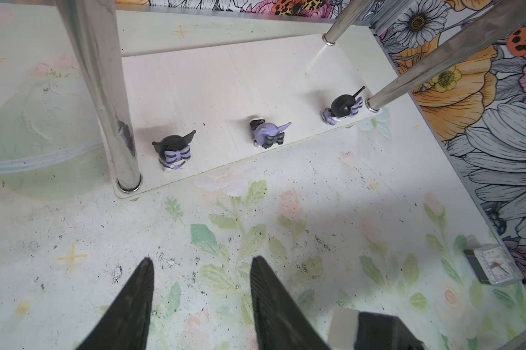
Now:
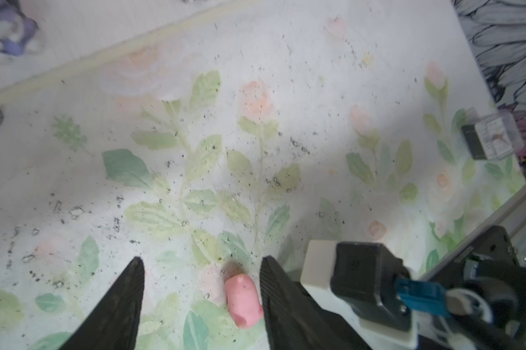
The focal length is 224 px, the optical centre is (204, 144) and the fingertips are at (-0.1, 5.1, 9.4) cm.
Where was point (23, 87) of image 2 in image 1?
[172, 184]
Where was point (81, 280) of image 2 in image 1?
[167, 313]
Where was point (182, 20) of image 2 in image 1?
[253, 155]
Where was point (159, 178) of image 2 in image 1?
[223, 249]
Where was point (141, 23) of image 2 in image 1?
[232, 156]
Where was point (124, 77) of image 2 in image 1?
[209, 178]
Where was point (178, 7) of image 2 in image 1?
[251, 148]
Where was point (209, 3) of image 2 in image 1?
[268, 148]
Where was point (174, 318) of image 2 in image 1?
out of view
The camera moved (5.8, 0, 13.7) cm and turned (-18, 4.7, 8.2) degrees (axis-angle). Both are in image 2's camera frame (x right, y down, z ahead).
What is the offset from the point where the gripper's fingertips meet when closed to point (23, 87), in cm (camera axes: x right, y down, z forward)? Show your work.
In image 1: (172, 184)
Lens distortion: small
With the camera's turn undone = (172, 184) rotated by (18, -4.7, -8.2) degrees = (154, 119)
Disparity in x = 154 - 23 = 131 px
Pixels from centre = 154 - 204 = -50 px
Depth = (focal length · move right - pixels from centre · move ahead) / disparity = (224 · 5.8 - (-50) · 13.7) / 131 = (1299.2 - (-685)) / 131 = 1984.2 / 131 = 15.1 cm
Right of the camera ≈ -12.2 cm
Down from the camera ≈ -3.6 cm
From the fingertips = (right, down, depth) - fingertips = (-12.2, -3.6, 15.1) - (-0.1, 5.1, 9.4) = (-12.1, -8.7, 5.7) cm
Is that point where the fingertips would close? no
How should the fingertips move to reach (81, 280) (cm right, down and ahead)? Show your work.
In image 1: (167, 313)
Lens distortion: small
With the camera's turn undone = (167, 313) rotated by (18, -4.7, -8.2) degrees = (172, 227)
Disparity in x = 172 - 81 = 91 px
Pixels from centre = 172 - 204 = -32 px
Depth = (focal length · move right - pixels from centre · move ahead) / disparity = (224 · 5.8 - (-32) · 13.7) / 91 = (1299.2 - (-438.4)) / 91 = 1737.6 / 91 = 19.1 cm
Right of the camera ≈ -10.5 cm
Down from the camera ≈ 10.9 cm
From the fingertips = (right, down, depth) - fingertips = (-10.5, 10.9, 19.1) - (-0.1, 5.1, 9.4) = (-10.4, 5.8, 9.7) cm
Is that point where the fingertips would close? no
